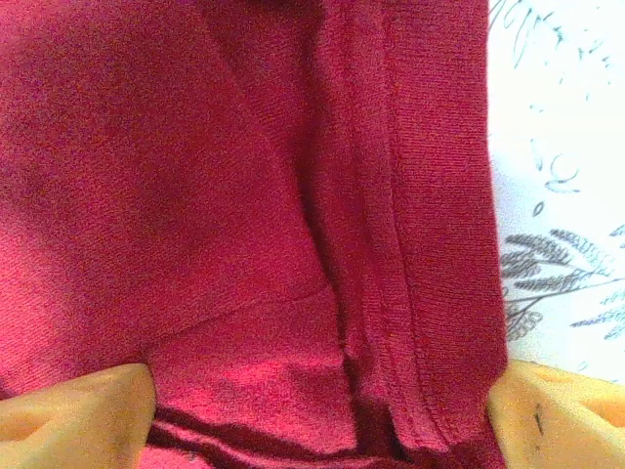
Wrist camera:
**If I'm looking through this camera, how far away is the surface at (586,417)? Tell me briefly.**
Depth: 6.4 centimetres.

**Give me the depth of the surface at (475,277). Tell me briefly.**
Roughly 8.6 centimetres.

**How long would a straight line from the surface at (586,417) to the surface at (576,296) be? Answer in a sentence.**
I'd say 3.1 centimetres.

